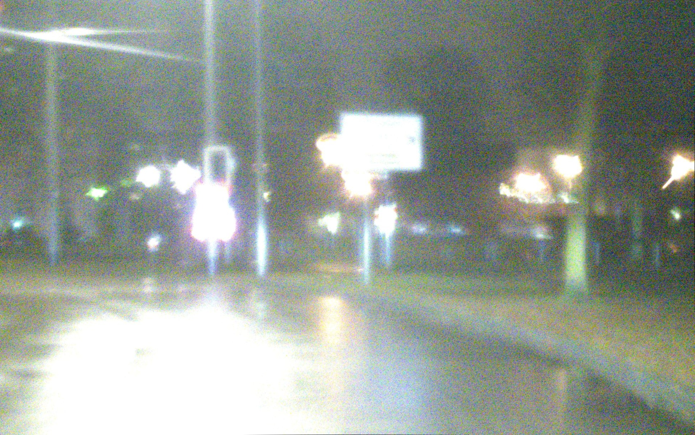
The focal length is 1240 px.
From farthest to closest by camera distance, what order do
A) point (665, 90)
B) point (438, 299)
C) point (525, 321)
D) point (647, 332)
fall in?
point (665, 90) → point (438, 299) → point (525, 321) → point (647, 332)

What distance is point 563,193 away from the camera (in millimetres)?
19522

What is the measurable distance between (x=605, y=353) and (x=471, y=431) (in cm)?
443

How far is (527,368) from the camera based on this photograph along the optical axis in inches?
479

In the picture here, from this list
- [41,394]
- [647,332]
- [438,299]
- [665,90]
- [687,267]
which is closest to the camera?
[41,394]

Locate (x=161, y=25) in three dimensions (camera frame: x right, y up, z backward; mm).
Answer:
(-7657, 7773, -51717)

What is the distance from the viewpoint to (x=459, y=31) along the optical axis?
2451 cm

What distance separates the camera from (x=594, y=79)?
19800 millimetres

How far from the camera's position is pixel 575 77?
71.6 ft

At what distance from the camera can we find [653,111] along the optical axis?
3283cm

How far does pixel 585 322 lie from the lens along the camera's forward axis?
1688cm

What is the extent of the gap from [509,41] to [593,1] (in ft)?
5.06

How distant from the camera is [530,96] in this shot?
24.5 m

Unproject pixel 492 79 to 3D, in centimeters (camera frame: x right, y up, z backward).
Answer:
(288, 259, -2435)

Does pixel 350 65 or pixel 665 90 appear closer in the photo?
pixel 350 65

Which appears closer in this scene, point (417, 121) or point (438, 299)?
point (438, 299)

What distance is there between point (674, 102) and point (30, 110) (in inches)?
645

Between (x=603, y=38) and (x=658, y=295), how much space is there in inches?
193

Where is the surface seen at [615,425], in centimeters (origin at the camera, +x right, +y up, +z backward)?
(195, -152, -897)

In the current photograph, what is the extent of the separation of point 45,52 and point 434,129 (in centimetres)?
971

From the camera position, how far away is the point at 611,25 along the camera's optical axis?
64.7 ft

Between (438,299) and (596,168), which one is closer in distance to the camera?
(596,168)

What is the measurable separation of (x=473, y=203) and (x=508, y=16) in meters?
4.70
